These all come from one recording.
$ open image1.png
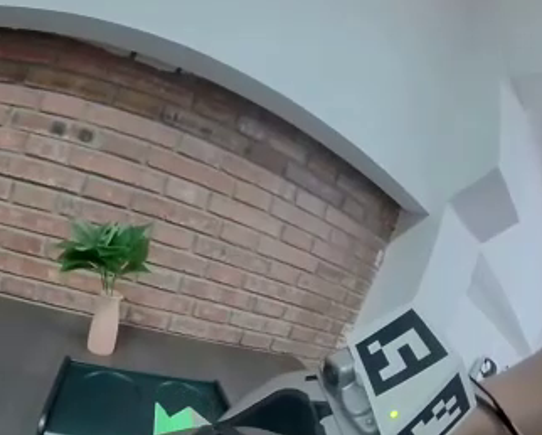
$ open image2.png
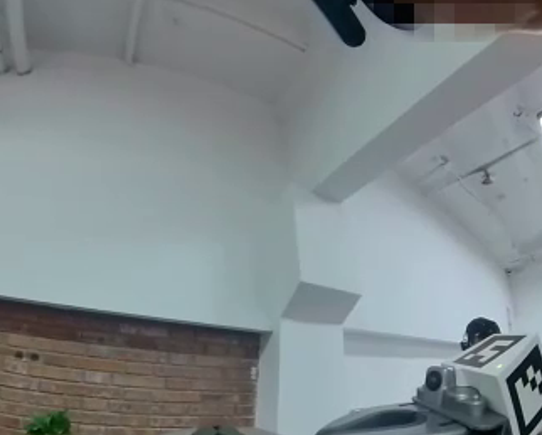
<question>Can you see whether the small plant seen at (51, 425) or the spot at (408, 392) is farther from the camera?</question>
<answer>The spot at (408, 392)</answer>
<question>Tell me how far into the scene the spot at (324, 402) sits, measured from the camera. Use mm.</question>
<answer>1040 millimeters</answer>
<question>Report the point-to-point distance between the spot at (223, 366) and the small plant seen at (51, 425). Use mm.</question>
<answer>798 millimeters</answer>
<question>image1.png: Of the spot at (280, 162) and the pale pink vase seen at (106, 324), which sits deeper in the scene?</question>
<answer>The spot at (280, 162)</answer>
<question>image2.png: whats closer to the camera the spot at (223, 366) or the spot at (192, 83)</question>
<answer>The spot at (223, 366)</answer>
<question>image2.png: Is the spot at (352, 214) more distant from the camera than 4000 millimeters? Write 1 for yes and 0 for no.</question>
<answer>0</answer>
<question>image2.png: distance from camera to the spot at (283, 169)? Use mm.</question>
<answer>1734 millimeters</answer>
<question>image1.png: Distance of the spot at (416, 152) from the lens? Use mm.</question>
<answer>886 millimeters</answer>
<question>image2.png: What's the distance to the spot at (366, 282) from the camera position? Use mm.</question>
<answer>1624 millimeters</answer>
